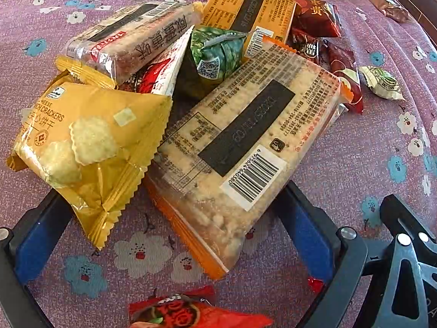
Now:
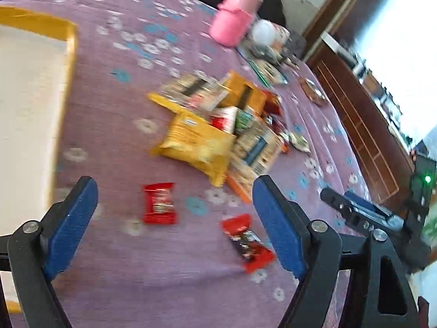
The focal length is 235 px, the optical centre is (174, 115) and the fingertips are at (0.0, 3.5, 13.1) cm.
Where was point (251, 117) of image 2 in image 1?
[255, 45]
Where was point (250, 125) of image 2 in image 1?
[245, 61]
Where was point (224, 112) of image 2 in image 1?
[174, 47]
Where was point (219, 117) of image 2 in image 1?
[161, 62]
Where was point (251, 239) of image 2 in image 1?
out of view
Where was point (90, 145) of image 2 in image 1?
out of view
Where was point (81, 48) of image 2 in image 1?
[3, 33]
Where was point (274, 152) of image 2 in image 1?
[316, 113]
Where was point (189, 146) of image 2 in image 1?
[32, 147]
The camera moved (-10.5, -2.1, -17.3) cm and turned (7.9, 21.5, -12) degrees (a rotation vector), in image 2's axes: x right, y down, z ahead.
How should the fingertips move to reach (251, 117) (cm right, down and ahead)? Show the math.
In image 1: (255, 45)
Lens distortion: small
With the camera's turn undone = (255, 45) rotated by (-7.9, -21.5, 12) degrees = (172, 90)
Shift in x = 172 - 251 = -79 px
Pixels from centre = 172 - 174 = -2 px
Depth = (focal length * move right - pixels from centre * move ahead) / shift = (235 * (-10.5) - (-2) * (-17.3)) / (-79) = (-2467.5 - 34.6) / (-79) = -2502.1 / (-79) = 31.7 cm
Right of the camera ~ 10.8 cm
Down from the camera ~ 0.4 cm
Offset = (right, down, depth) - fingertips = (10.8, 0.4, 31.7) - (0.0, 3.5, 13.1) = (10.8, -3.1, 18.6) cm
Between the fingers? no
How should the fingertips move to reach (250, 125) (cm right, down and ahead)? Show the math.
In image 1: (245, 61)
Lens distortion: small
With the camera's turn undone = (245, 61) rotated by (-7.9, -21.5, 12) degrees = (160, 102)
Shift in x = 160 - 250 = -90 px
Pixels from centre = 160 - 174 = -14 px
Depth = (focal length * move right - pixels from centre * move ahead) / shift = (235 * (-10.5) - (-14) * (-17.3)) / (-90) = (-2467.5 - 242.2) / (-90) = -2709.7 / (-90) = 30.1 cm
Right of the camera ~ 10.0 cm
Down from the camera ~ 1.4 cm
Offset = (right, down, depth) - fingertips = (10.0, 1.4, 30.1) - (0.0, 3.5, 13.1) = (10.0, -2.1, 17.0) cm
Between the fingers? no
